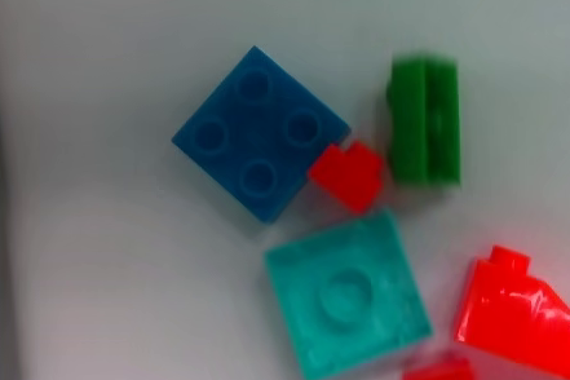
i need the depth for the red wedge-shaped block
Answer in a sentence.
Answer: The camera is 17.4 centimeters from the red wedge-shaped block.
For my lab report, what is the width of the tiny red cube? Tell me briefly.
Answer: Around 1.6 centimeters across.
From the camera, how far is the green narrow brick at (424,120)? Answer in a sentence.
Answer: The green narrow brick at (424,120) sits about 18.2 centimeters away.
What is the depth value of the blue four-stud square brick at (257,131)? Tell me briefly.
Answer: 18.7 centimeters from the camera.
